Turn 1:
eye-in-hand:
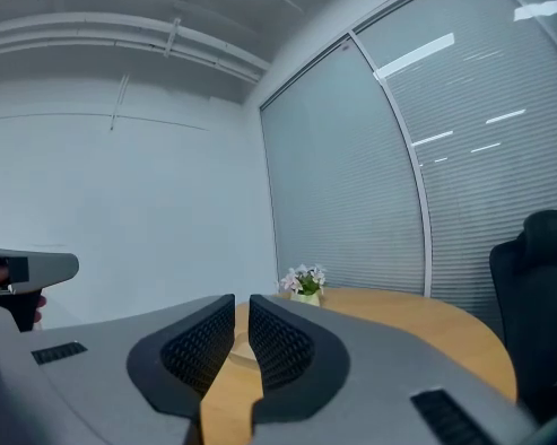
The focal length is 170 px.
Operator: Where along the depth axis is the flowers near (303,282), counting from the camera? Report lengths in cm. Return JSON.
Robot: {"value_cm": 71}
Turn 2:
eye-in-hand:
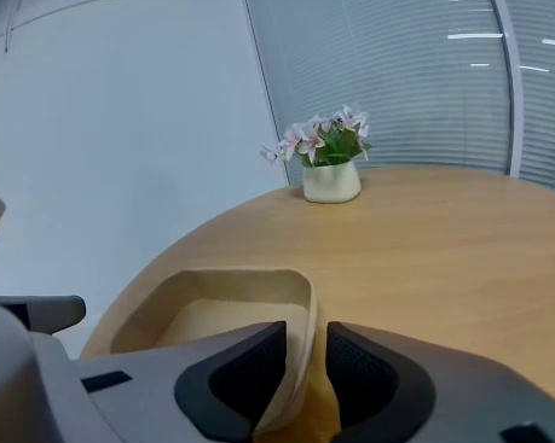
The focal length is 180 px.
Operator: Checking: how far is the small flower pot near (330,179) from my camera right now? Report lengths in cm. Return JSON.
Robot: {"value_cm": 34}
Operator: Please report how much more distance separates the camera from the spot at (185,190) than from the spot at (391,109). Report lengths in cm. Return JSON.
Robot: {"value_cm": 44}
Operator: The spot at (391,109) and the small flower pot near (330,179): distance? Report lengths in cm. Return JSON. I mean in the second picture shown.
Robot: {"value_cm": 49}
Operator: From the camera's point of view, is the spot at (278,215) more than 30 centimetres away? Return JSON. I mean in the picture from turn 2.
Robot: {"value": true}
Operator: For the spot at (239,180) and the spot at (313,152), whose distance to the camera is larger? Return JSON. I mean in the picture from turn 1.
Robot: {"value": "spot at (239,180)"}
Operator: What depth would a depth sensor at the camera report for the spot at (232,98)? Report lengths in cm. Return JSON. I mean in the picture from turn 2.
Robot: {"value_cm": 101}
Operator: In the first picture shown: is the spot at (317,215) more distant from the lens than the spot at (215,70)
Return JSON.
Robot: {"value": false}
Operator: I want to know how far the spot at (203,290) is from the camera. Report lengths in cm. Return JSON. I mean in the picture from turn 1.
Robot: {"value_cm": 122}
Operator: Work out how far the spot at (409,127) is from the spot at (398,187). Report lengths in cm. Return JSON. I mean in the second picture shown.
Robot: {"value_cm": 37}
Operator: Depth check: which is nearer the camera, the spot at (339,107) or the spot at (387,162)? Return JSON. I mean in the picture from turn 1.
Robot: {"value": "spot at (387,162)"}
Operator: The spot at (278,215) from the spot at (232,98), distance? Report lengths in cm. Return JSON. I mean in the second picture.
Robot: {"value_cm": 102}
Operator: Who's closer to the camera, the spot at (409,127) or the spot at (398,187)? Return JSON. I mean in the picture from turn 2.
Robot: {"value": "spot at (398,187)"}
